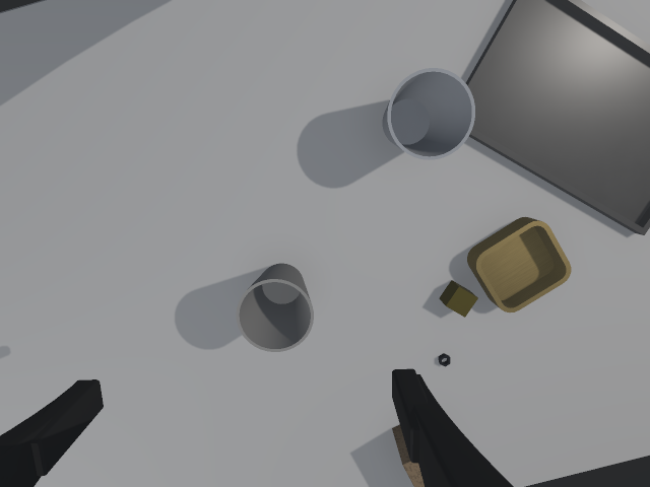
Say whether the cube near (458, 298) is located less than 10 inches from the camera that shot this.
no
How far is the surface at (400, 273) from me, looking through this camera?
Estimated at 19.9 inches.
Please report the distance between the lens and the tray near (519, 264).
Roughly 19.9 inches from the viewpoint.
If I drew a straight line from the surface at (308, 476) to the surface at (5, 278), how long would it be?
That's roughly 17.0 inches.
Distance of the cup near (275, 309) from the lens?
Approximately 19.3 inches.
For the log: distance between the cube near (458, 298) and the surface at (479, 121)?
Approximately 7.7 inches.
how far away is the nut near (445, 362) from the camera in this shot
The depth is 20.8 inches.
